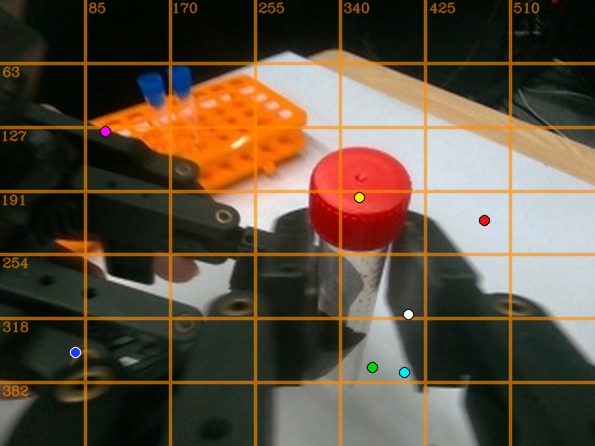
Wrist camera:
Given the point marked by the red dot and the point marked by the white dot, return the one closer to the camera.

The point marked by the white dot

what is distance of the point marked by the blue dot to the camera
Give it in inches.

About 3.6 inches

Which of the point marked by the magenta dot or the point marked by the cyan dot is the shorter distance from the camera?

The point marked by the magenta dot

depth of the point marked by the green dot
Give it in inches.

About 9.8 inches

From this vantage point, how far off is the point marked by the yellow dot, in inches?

About 2.7 inches

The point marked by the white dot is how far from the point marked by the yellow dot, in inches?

About 1.2 inches

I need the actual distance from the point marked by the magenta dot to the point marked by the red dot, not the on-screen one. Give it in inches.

About 11.7 inches

